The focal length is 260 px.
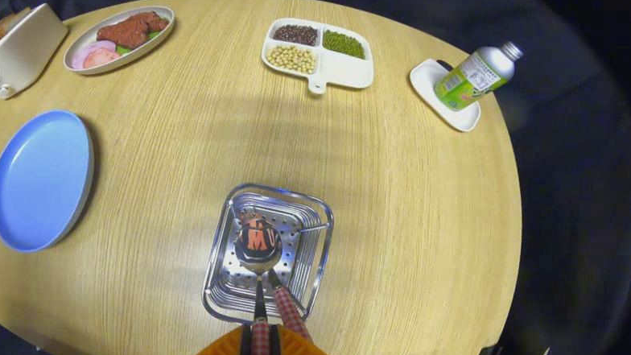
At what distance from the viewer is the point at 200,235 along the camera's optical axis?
24.1 cm

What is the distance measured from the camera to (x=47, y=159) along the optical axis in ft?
0.691

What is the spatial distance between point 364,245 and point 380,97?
0.780ft

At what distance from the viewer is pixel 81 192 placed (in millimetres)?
196

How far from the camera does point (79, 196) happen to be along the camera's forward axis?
0.193 metres

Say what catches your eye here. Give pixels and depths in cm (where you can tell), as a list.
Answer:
- wire cutlery holder (304, 220)
- blue plate (41, 179): 20.1 cm
- white toaster (15, 52)
- round wooden table (409, 242): 29.7 cm
- spoon (256, 247)
- small white dish (460, 118): 39.5 cm

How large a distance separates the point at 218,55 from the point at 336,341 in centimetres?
44.7

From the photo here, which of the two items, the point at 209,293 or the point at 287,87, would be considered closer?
the point at 209,293

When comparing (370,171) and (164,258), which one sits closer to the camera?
(164,258)

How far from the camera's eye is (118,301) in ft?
0.631

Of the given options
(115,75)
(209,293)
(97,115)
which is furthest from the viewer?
(115,75)

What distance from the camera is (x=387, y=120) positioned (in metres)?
0.351

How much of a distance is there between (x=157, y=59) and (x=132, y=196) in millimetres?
240

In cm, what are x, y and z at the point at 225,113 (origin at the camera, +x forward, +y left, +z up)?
(29.3, 10.2, 9.1)

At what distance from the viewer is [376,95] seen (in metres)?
0.363

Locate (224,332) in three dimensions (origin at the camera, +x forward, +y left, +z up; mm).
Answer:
(212, 87, -180)

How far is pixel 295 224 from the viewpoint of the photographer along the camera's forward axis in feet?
0.866

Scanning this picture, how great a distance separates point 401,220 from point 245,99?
24.9cm
